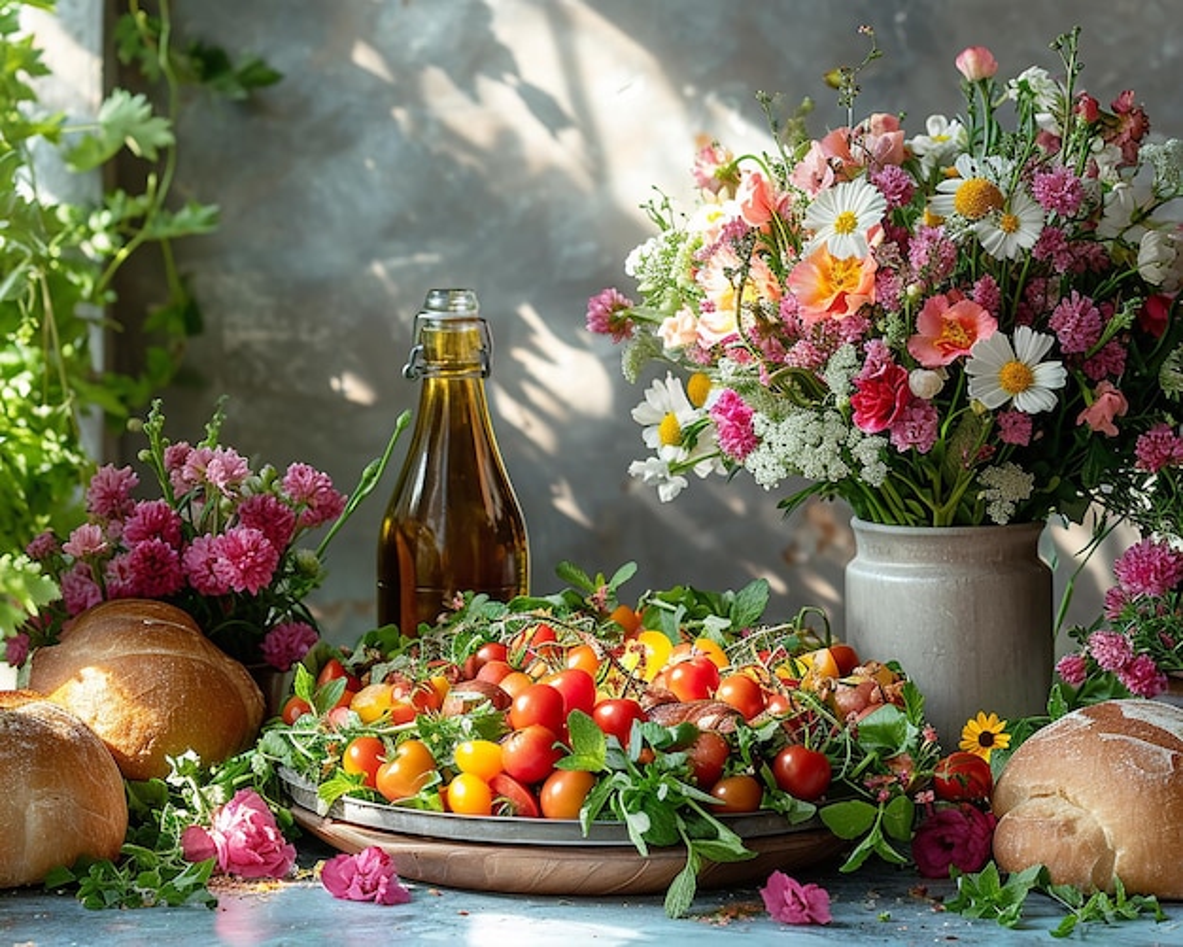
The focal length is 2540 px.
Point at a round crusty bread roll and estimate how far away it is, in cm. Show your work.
Pixel: (150, 685)
Endpoints: (38, 649), (257, 730)
Span in pixels = sqrt((257 - 38)**2 + (730 - 649)**2) = 233 px
Actual span ~ 13.5 cm
Depth = focal length * actual span / span in pixels = 2540 * 13.5 / 233 = 147.2 cm
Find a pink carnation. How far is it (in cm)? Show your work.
Pixel: (242, 840)
Endpoints: (188, 828), (295, 851)
Span in pixels = sqrt((295 - 188)**2 + (851 - 828)**2) = 109 px
Actual span ~ 6.0 cm
Depth = focal length * actual span / span in pixels = 2540 * 6.0 / 109 = 139.8 cm
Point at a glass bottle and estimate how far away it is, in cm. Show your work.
Pixel: (450, 479)
Endpoints: (435, 622), (458, 290)
Span in pixels = sqrt((458 - 435)**2 + (622 - 290)**2) = 333 px
Actual span ~ 21.5 cm
Depth = focal length * actual span / span in pixels = 2540 * 21.5 / 333 = 164.0 cm
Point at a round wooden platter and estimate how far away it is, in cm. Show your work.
Pixel: (567, 862)
Endpoints: (295, 817), (832, 855)
Span in pixels = sqrt((832 - 295)**2 + (855 - 817)**2) = 538 px
Actual span ~ 28.5 cm
Depth = focal length * actual span / span in pixels = 2540 * 28.5 / 538 = 134.6 cm
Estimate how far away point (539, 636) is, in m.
1.507
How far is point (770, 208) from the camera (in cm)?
147.9
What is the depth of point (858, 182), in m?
1.437
